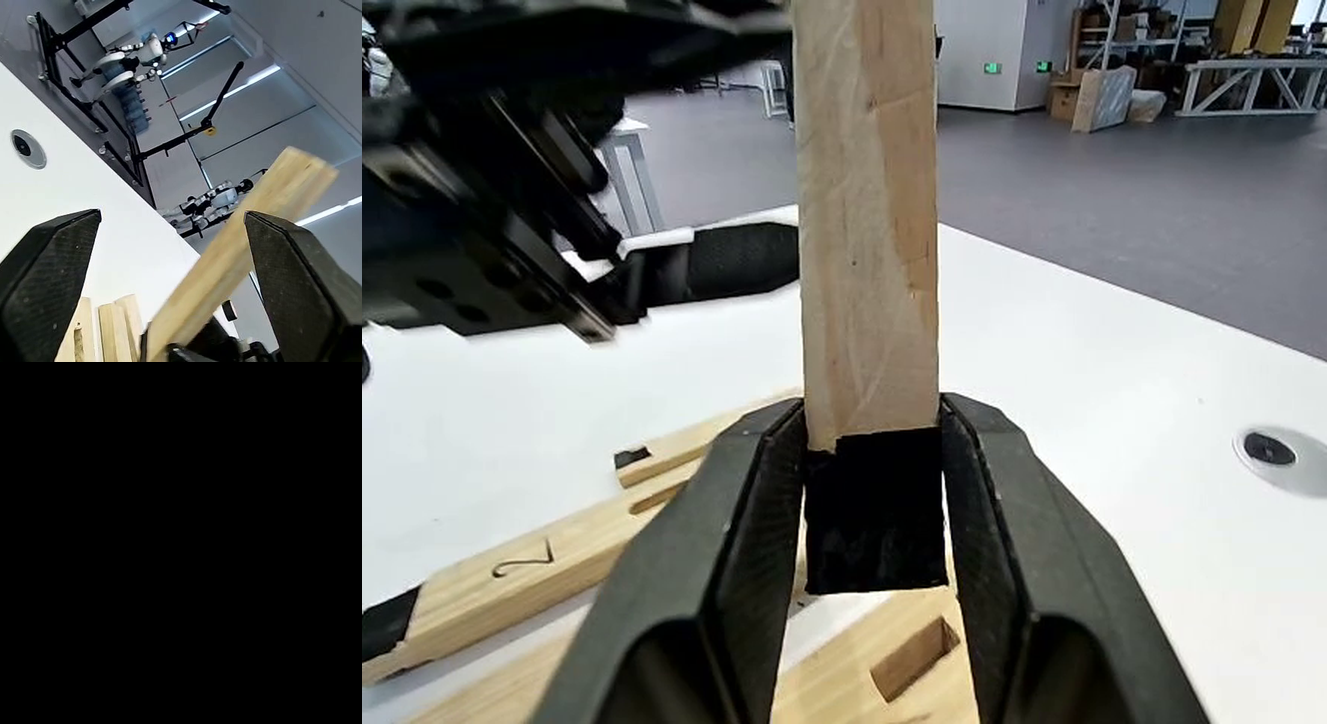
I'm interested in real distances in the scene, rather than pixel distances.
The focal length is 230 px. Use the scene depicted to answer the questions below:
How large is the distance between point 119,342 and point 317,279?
0.31 m

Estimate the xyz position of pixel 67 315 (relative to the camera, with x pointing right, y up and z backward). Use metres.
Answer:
(-0.036, -0.042, -0.069)

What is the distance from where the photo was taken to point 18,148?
30.0 centimetres

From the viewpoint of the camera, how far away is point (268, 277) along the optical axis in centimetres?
7.9

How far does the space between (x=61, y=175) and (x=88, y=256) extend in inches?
12.42

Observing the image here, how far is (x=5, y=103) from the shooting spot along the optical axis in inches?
12.51

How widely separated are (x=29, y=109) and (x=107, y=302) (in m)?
0.32

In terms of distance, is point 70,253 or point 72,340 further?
point 72,340

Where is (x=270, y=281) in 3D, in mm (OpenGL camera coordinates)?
(31, -35, -78)

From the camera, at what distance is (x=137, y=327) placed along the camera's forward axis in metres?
0.33

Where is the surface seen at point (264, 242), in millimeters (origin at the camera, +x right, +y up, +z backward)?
(30, -22, -82)

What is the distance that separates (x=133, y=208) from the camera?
58.9 cm

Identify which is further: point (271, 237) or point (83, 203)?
point (83, 203)

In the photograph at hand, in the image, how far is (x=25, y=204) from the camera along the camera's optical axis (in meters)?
0.27

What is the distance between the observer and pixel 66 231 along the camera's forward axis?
71mm

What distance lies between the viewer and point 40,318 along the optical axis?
0.06 meters

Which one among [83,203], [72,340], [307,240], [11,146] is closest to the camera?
[307,240]

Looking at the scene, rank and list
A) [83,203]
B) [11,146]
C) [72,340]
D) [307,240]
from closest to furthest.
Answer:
[307,240]
[72,340]
[11,146]
[83,203]

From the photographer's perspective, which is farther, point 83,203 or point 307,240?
point 83,203

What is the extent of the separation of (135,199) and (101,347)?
388 millimetres

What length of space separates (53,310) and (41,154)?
0.33 m

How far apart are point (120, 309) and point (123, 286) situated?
71 millimetres

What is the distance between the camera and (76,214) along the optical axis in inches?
3.37
